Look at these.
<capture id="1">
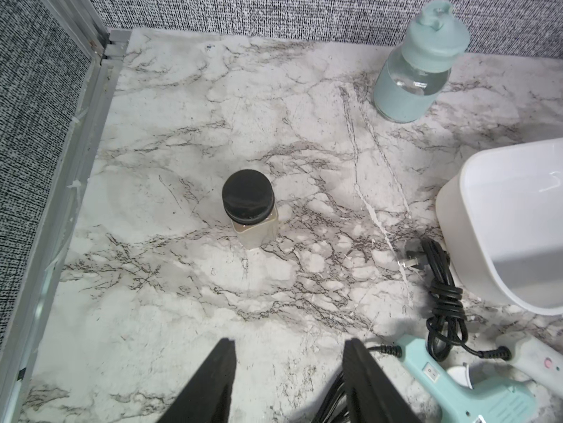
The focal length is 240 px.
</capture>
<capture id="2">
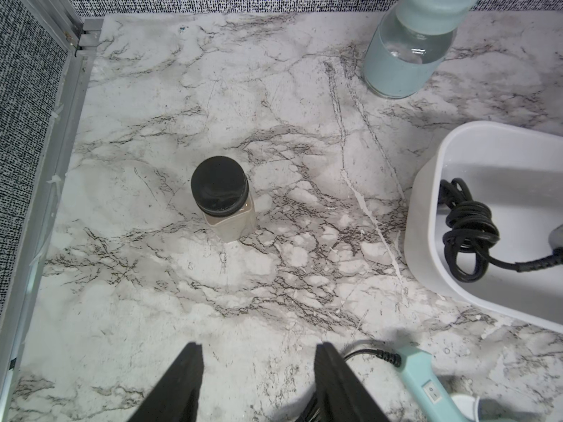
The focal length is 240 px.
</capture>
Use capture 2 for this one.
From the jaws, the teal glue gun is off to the right as seen in the photo.
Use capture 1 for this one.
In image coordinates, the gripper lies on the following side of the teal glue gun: left.
